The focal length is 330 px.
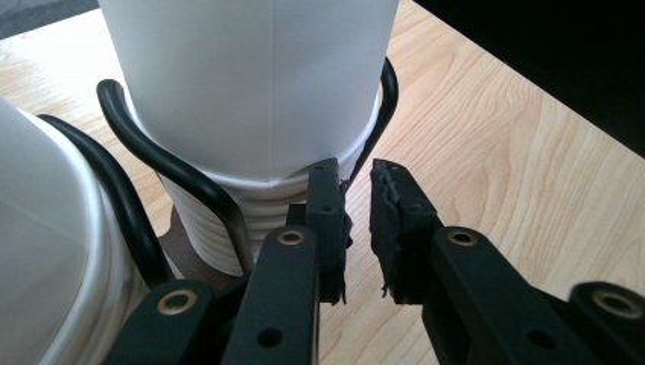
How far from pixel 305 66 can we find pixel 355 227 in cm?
18.2

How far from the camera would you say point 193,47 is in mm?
57

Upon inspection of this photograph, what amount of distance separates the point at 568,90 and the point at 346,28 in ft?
2.03

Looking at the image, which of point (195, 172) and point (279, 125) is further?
point (195, 172)

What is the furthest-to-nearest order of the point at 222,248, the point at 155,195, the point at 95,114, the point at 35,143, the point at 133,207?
the point at 95,114 > the point at 155,195 > the point at 222,248 > the point at 133,207 > the point at 35,143

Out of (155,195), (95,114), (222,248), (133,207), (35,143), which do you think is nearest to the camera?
(35,143)

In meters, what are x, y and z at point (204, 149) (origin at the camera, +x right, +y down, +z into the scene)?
(-0.032, -0.009, 0.088)

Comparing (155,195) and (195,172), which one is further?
(155,195)

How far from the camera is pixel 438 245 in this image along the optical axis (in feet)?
0.23

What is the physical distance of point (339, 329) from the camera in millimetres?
199

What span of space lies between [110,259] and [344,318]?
15.5cm

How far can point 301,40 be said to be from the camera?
6.7 cm

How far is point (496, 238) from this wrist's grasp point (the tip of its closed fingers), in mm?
190

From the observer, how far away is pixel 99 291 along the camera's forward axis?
0.07 m

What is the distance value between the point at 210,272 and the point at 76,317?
136 millimetres

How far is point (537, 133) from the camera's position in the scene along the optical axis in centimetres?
31.9

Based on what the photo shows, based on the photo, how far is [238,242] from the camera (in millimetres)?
103

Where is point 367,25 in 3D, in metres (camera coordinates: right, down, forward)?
(0.009, -0.032, 0.067)

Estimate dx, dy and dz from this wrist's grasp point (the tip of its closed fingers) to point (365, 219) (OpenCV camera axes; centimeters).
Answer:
(2.1, 2.5, 12.8)

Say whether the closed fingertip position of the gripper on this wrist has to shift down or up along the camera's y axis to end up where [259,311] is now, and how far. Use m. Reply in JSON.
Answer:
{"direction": "down", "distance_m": 0.018}

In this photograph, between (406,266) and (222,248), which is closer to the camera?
(406,266)

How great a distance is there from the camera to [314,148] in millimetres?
83

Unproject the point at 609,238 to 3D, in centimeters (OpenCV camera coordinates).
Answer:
(23.5, 4.5, 26.8)

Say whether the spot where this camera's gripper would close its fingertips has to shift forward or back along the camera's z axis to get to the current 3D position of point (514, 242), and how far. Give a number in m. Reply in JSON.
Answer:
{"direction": "forward", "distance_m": 0.140}

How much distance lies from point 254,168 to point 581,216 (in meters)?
0.31

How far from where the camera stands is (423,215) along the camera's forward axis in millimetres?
78

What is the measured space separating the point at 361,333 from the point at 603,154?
0.988ft
